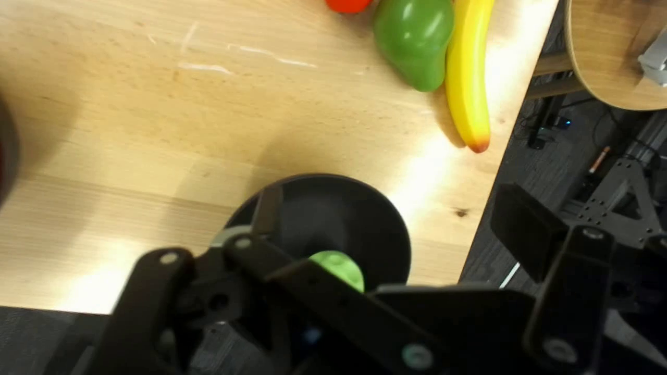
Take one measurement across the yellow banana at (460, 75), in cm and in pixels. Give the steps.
Physical size ≈ 3.4 cm
Opposite edges: (445, 75), (484, 76)
Size in the image = √((484 − 445)² + (76 − 75)²) = 39 px
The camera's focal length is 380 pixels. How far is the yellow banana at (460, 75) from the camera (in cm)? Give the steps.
Depth = focal length × physical size ÷ size in the image = 380 × 3.4 ÷ 39 = 33.1 cm
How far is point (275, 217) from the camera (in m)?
0.13
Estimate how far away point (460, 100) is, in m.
0.36
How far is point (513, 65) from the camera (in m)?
0.39
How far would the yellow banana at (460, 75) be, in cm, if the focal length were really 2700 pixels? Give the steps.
Depth = focal length × physical size ÷ size in the image = 2700 × 3.4 ÷ 39 = 235.4 cm
